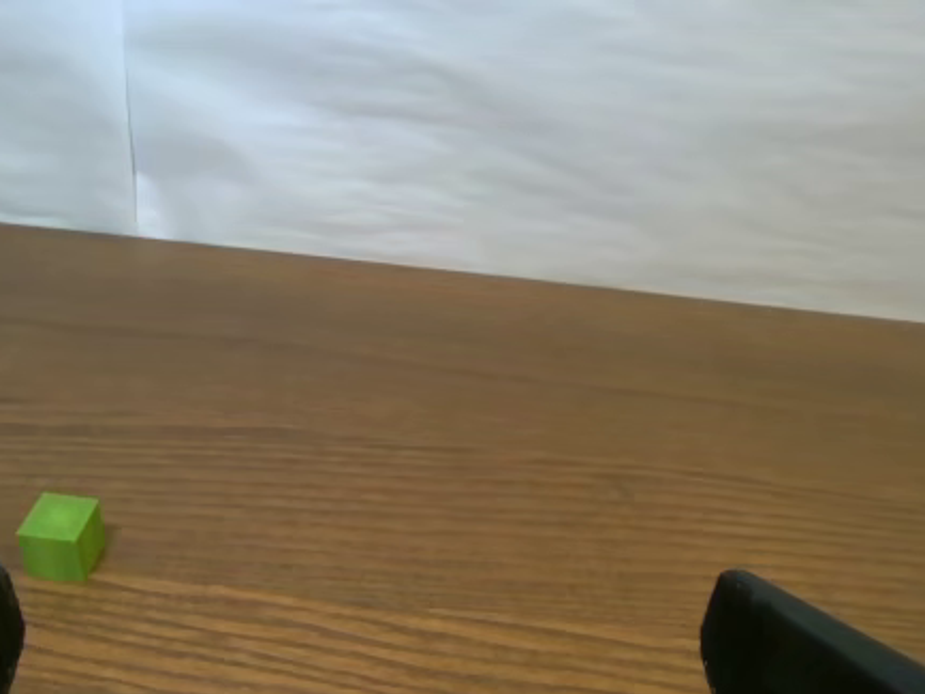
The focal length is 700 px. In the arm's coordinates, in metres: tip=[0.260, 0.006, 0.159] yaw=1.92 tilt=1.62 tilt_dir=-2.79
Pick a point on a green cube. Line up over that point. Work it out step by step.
Green cube: at (60, 537)
Going straight down, the gripper lands: below the image
Offset right in the image: about -0.124 m
Offset up in the image: about 0.141 m
Image right, in the arm's axes = (cos(yaw), sin(yaw)) = (cos(1.92), sin(1.92)) = (-0.342, 0.940)
Image up, in the arm's axes = (-sin(yaw), cos(yaw)) = (-0.940, -0.342)
Move = offset right * image right + offset up * image up = -0.124 * (-0.342, 0.940) + 0.141 * (-0.940, -0.342) = (-0.090, -0.165) m
Target = tip + move = (0.260, 0.006) + (-0.090, -0.165) = (0.170, -0.159) m
Distance to move = sqrt((-0.090)^2 + (-0.165)^2) = 0.188 m
Lined up before the move (within 0.02 m)? 0.188 >= 0.02, so no
